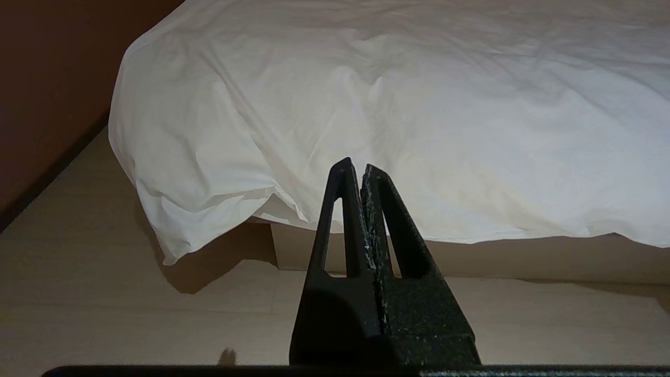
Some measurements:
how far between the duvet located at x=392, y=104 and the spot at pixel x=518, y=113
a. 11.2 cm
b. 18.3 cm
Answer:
b
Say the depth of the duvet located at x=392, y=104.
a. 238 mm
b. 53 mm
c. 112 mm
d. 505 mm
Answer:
d
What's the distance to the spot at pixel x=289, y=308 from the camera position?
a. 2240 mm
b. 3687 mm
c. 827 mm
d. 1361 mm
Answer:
c
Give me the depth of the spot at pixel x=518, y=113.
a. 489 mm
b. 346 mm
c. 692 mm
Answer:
a
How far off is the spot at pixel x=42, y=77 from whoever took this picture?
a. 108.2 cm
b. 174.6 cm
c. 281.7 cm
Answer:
a
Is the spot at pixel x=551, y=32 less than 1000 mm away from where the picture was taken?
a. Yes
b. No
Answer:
a
